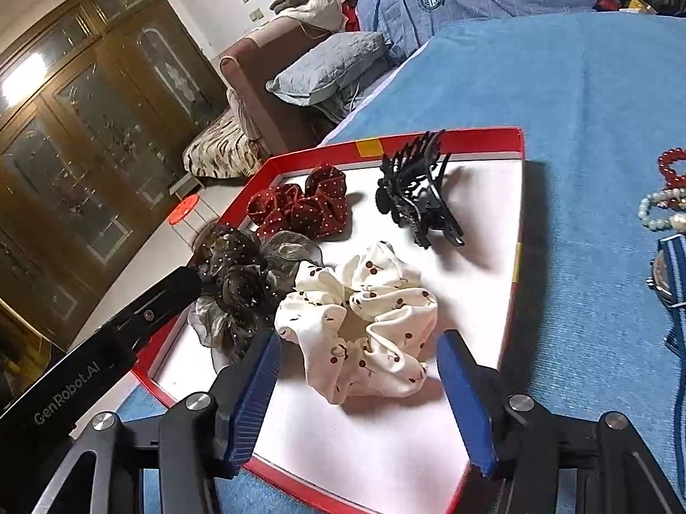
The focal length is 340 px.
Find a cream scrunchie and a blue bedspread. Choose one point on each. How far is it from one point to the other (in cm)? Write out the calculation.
Cream scrunchie: pixel (380, 363), depth: about 14.9 cm
Blue bedspread: pixel (602, 93), depth: about 24.7 cm
Difference in the image plane: about 30.9 cm
Depth difference = 24.7 - 14.9 = 9.8 cm
Total distance = sqrt(difference in the image plane^2 + depth difference^2) = sqrt(30.9^2 + 9.8^2) = 32.4 cm
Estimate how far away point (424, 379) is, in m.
0.150
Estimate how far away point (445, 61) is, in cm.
44.2
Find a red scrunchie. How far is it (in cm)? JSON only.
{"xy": [315, 212], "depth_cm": 24.9}
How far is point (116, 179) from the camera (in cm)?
261.6
